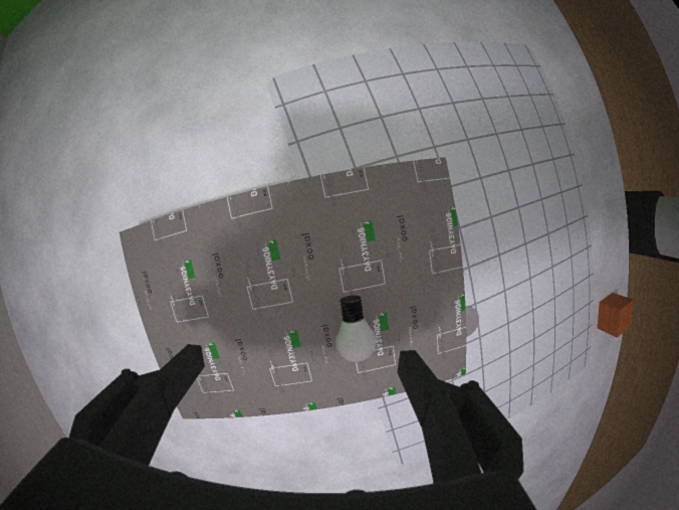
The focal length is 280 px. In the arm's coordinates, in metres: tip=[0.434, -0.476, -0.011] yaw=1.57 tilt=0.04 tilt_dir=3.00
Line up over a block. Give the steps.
Block: at (615, 314)
Going straight down, the gripper lands at: (302, 332)
Error right in the image ≈ 0.314 m
Error up in the image ≈ -0.003 m
Image right, in the arm's axes = (cos(yaw), sin(yaw)) = (cos(1.57), sin(1.57)) = (0.001, 1.000)
Image up, in the arm's axes = (-sin(yaw), cos(yaw)) = (-1.000, 0.001)
Move = error right × image right + error up × image up = 0.314 × (0.001, 1.000) + (-0.003) × (-1.000, 0.001) = (0.003, 0.314) m
Goal = tip + move = (0.434, -0.476) + (0.003, 0.314) = (0.437, -0.162) m
Distance to move = √(0.003² + 0.314²) = 0.314 m
Already lined up (within 0.02 m)? 0.314 ≥ 0.02, so no
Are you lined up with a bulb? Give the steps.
Bulb: at (355, 331)
Going straight down, the gripper lands at: (302, 332)
Error right in the image ≈ 0.028 m
Error up in the image ≈ 0.008 m
Image right, in the arm's axes = (cos(yaw), sin(yaw)) = (cos(1.57), sin(1.57)) = (0.001, 1.000)
Image up, in the arm's axes = (-sin(yaw), cos(yaw)) = (-1.000, 0.001)
Move = error right × image right + error up × image up = 0.028 × (0.001, 1.000) + 0.008 × (-1.000, 0.001) = (-0.008, 0.028) m
Goal = tip + move = (0.434, -0.476) + (-0.008, 0.028) = (0.426, -0.448) m
Distance to move = √((-0.008)² + 0.028²) = 0.029 m
Lined up (within 0.02 m)? 0.029 ≥ 0.02, so no
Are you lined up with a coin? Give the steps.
Coin: at (471, 320)
Going straight down, the gripper lands at: (302, 332)
Error right in the image ≈ 0.126 m
Error up in the image ≈ -0.004 m
Image right, in the arm's axes = (cos(yaw), sin(yaw)) = (cos(1.57), sin(1.57)) = (0.001, 1.000)
Image up, in the arm's axes = (-sin(yaw), cos(yaw)) = (-1.000, 0.001)
Move = error right × image right + error up × image up = 0.126 × (0.001, 1.000) + (-0.004) × (-1.000, 0.001) = (0.004, 0.126) m
Goal = tip + move = (0.434, -0.476) + (0.004, 0.126) = (0.438, -0.350) m
Distance to move = √(0.004² + 0.126²) = 0.126 m
Lined up (within 0.02 m)? 0.126 ≥ 0.02, so no
